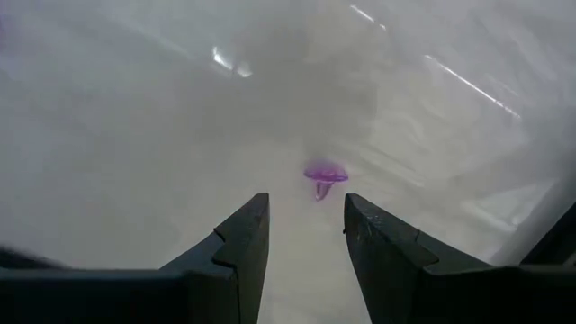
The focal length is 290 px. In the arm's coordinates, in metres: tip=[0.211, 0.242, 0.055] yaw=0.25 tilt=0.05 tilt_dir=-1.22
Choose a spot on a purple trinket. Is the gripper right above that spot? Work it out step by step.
Purple trinket: pixel (321, 175)
Spot straight below the gripper: (305, 152)
Offset right in the picture ≈ 0.009 m
Offset up in the picture ≈ -0.014 m
Picture right, in the arm's axes = (cos(yaw), sin(yaw)) = (cos(0.25), sin(0.25)) = (0.969, 0.247)
Picture up, in the arm's axes = (-sin(yaw), cos(yaw)) = (-0.247, 0.969)
Move = offset right × picture right + offset up × picture up = 0.009 × (0.969, 0.247) + (-0.014) × (-0.247, 0.969) = (0.012, -0.011) m
New position = tip + move = (0.211, 0.242) + (0.012, -0.011) = (0.223, 0.231) m
Length of the move = √(0.012² + (-0.011)²) = 0.016 m
Lined up (within 0.02 m)? 0.016 < 0.02, so yes
